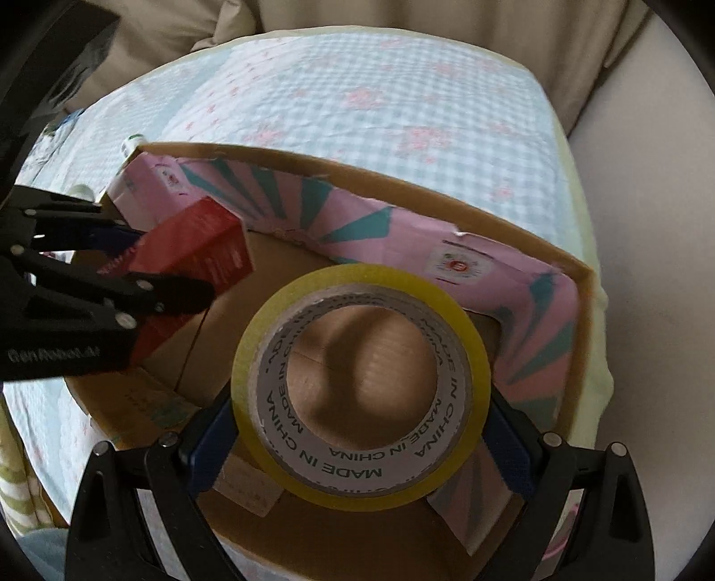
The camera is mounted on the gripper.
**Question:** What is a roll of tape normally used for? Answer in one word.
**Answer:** Sticking

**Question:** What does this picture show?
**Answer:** A black gripper holds a roll of yellow tape over an open cardboard box on a checked, flowered cloth, while another gripper at the left holds a small red box.

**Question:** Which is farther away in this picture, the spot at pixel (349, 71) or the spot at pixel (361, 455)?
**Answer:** spot at pixel (349, 71)

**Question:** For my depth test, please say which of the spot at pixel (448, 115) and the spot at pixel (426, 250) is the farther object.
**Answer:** spot at pixel (448, 115)

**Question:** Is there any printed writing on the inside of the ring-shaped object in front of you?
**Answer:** Yes, it says "MADE IN CHINA".

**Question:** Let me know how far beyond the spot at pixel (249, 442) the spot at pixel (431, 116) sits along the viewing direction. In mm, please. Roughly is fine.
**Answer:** 154

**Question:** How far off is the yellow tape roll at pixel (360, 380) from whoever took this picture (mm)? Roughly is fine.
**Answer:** 174

